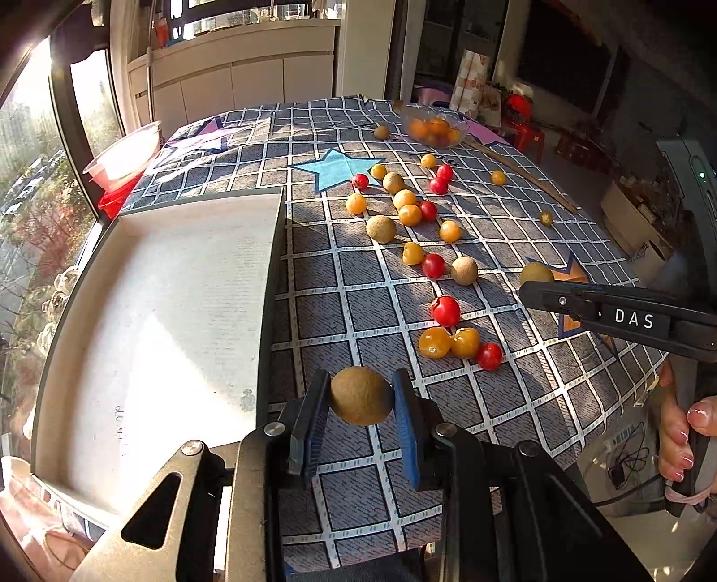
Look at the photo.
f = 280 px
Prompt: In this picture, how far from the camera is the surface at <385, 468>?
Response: 14.4 centimetres

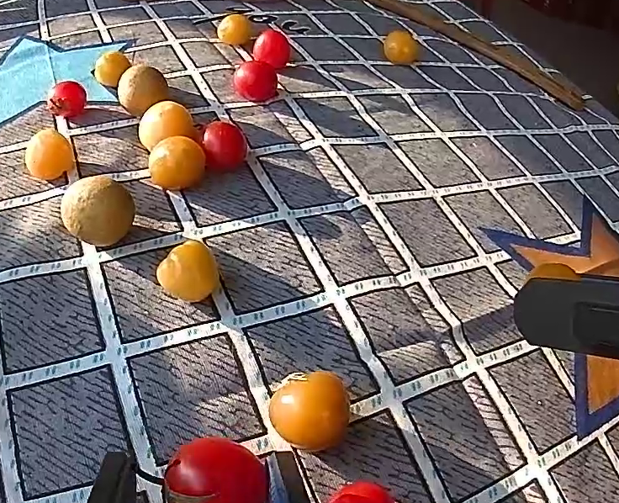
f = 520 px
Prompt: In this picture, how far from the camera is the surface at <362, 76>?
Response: 31.5 centimetres

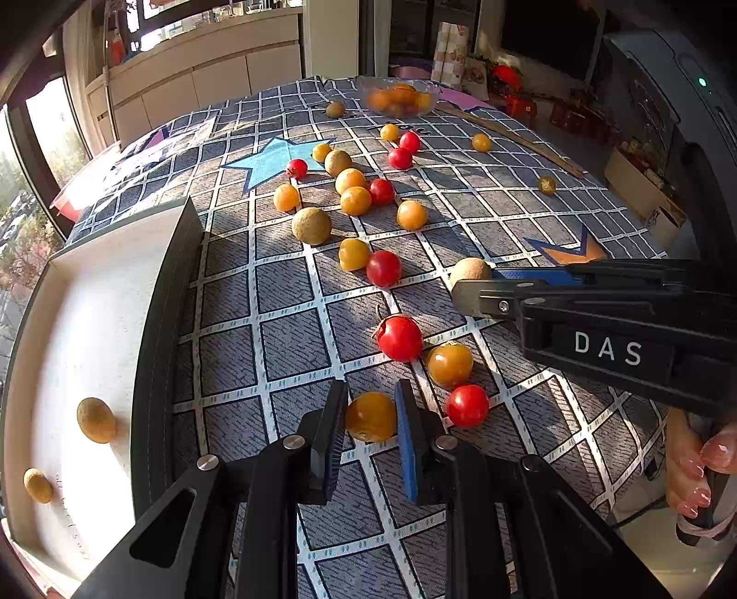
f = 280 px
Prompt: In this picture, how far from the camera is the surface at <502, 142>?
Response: 31.6 centimetres

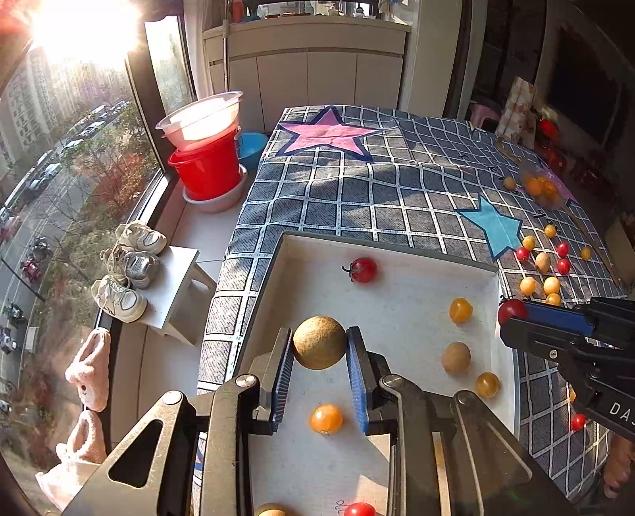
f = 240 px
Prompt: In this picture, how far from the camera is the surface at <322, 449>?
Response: 13.7 centimetres

